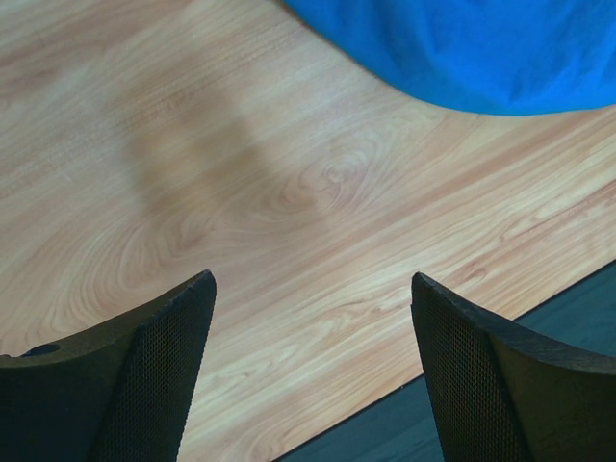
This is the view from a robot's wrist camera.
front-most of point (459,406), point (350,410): point (459,406)
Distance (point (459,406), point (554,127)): 0.18 m
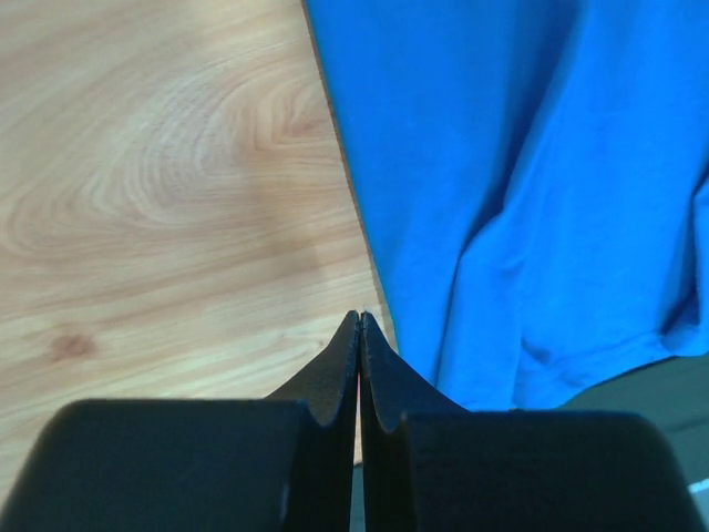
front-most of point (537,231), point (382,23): point (382,23)
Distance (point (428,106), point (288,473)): 0.15 m
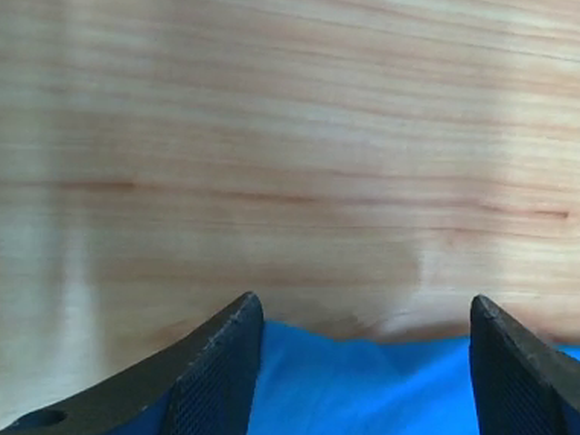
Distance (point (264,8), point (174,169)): 0.04 m
